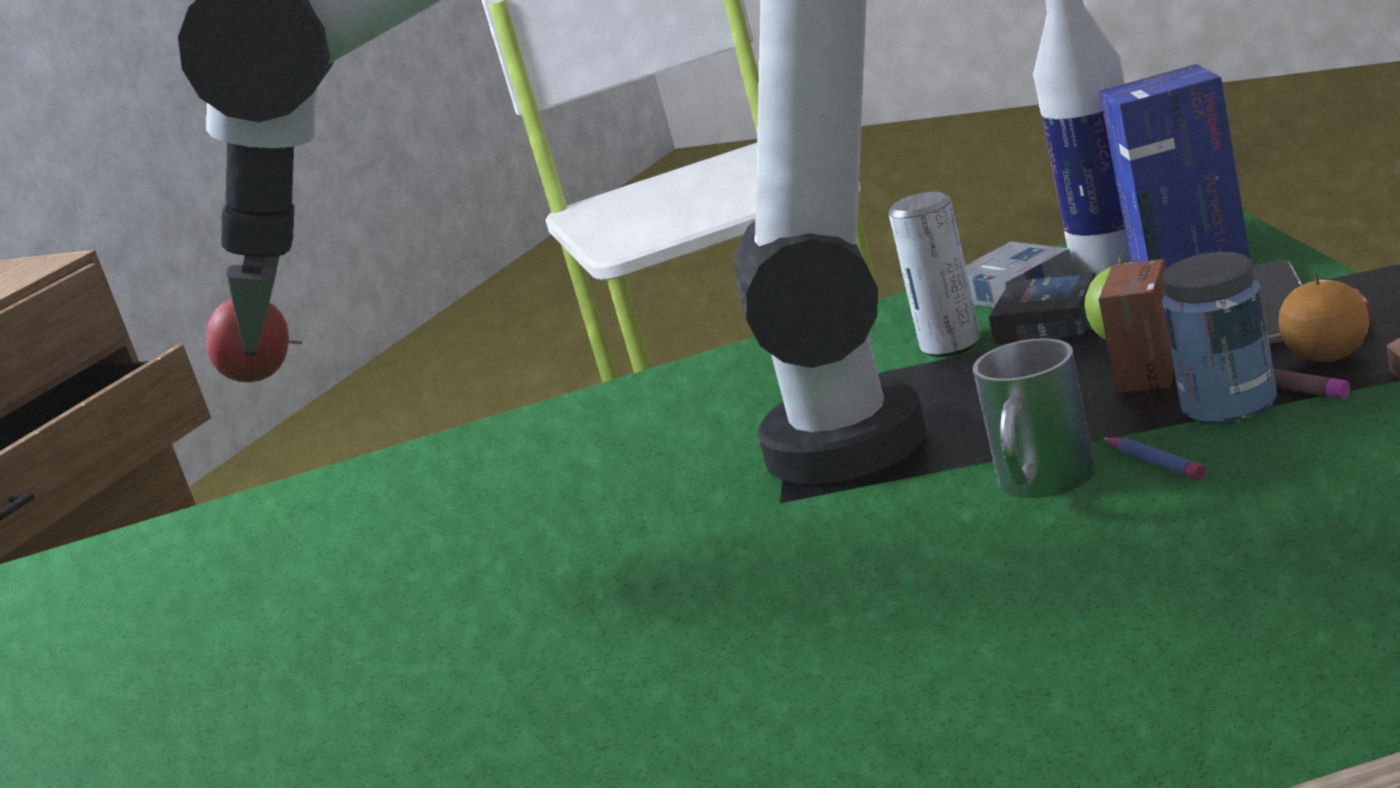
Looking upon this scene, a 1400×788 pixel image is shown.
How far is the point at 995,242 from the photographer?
3.84 metres

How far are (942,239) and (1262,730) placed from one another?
64.9 cm

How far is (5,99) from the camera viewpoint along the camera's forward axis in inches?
133.83

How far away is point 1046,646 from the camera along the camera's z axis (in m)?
1.12

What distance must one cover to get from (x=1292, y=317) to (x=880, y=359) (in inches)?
14.98

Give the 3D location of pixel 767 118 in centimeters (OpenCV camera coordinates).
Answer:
(4.9, -20.0, 135.3)

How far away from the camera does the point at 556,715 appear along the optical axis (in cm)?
120.0

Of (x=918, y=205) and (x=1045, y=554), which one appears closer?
(x=1045, y=554)

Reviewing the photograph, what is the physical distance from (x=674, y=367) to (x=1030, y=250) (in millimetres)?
346

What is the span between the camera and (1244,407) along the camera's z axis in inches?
52.05

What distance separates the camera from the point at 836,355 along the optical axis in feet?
4.53

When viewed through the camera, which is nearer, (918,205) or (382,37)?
(918,205)

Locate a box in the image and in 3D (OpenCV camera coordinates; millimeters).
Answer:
[1014,268], at (283, -113, 1672)

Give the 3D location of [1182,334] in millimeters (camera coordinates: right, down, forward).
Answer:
(342, -42, 1317)

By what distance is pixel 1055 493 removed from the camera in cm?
130.2

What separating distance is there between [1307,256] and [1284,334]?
23.8 centimetres

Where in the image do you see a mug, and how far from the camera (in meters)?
(1035,418), 1.282 meters

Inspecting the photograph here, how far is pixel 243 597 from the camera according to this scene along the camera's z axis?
1508 millimetres

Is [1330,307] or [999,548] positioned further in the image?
[1330,307]
